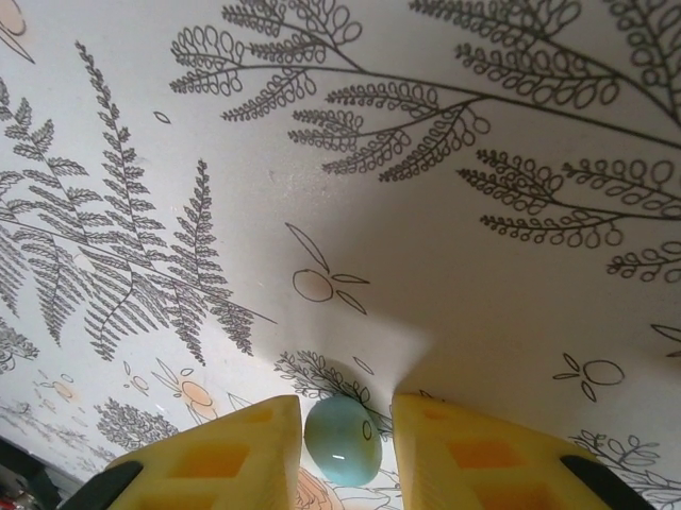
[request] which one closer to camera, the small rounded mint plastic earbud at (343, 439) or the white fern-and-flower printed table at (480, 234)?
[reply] That's the white fern-and-flower printed table.
